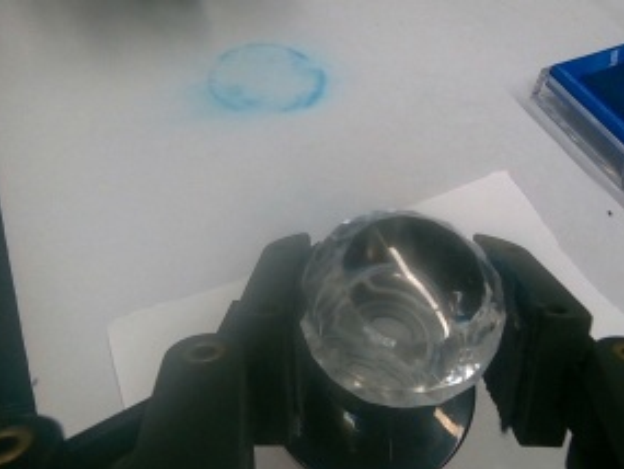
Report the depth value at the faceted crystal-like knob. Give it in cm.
8.4 centimetres
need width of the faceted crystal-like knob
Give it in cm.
3.5 centimetres
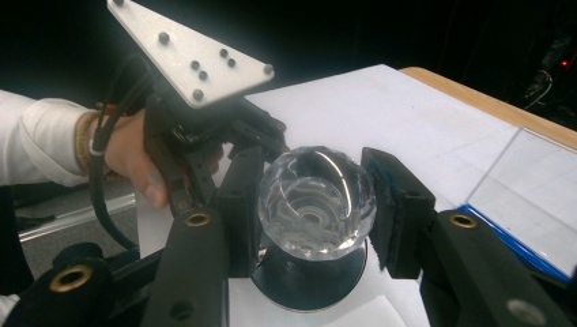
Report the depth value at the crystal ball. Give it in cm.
8.6 centimetres
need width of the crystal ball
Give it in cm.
3.3 centimetres
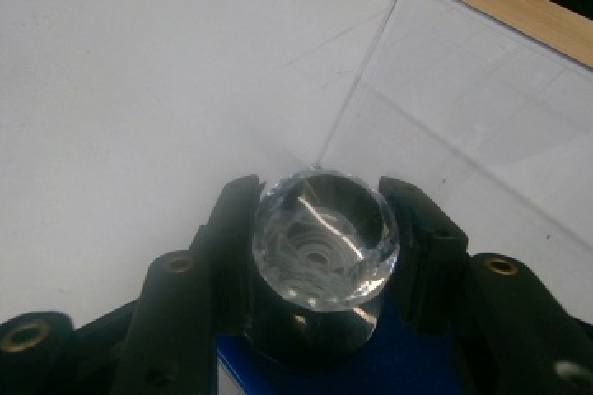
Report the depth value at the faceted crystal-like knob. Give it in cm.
8.7 centimetres
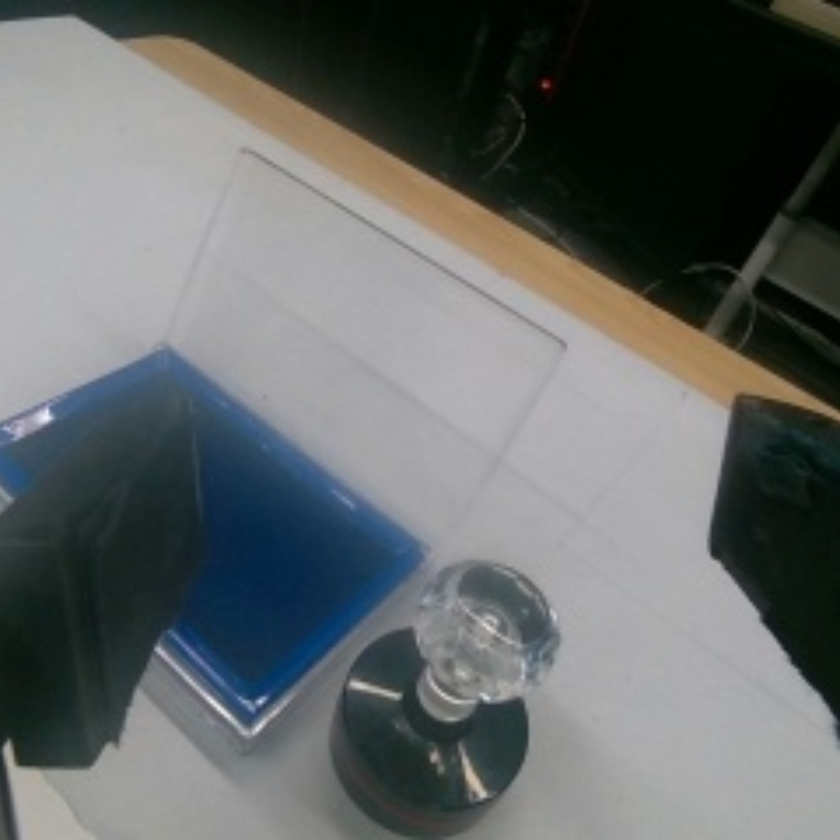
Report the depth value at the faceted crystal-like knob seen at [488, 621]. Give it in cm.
17.5 centimetres
